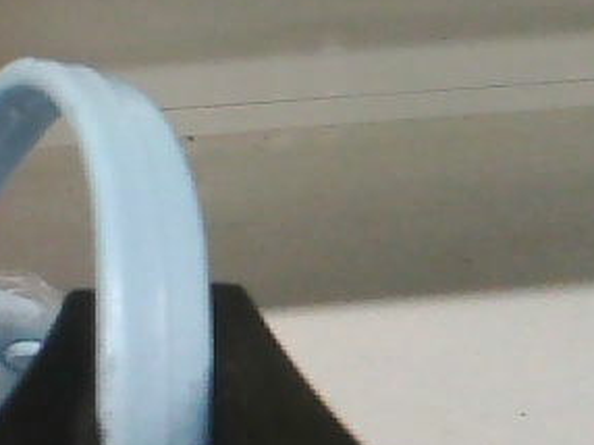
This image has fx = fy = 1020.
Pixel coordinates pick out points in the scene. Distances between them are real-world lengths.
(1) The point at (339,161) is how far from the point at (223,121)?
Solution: 8.2 cm
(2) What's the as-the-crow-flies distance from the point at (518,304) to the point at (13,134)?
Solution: 42.4 cm
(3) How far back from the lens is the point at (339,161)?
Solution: 64.7 cm
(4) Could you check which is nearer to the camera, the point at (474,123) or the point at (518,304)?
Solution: The point at (518,304)
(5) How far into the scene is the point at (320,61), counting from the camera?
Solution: 66.0 cm
